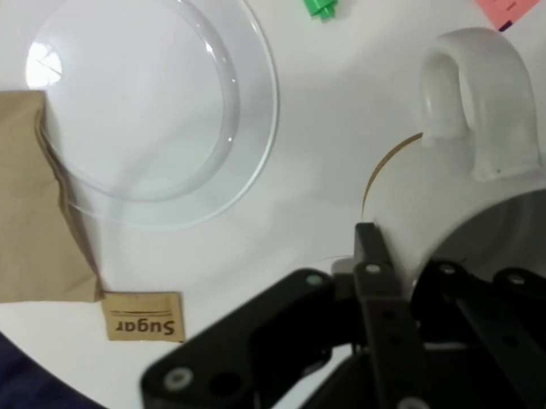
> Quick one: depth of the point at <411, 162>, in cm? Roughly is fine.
16 cm.
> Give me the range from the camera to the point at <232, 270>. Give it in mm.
316 mm.
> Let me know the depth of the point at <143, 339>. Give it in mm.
350 mm.
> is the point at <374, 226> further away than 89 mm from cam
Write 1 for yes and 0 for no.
1
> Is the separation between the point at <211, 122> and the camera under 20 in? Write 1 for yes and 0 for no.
1
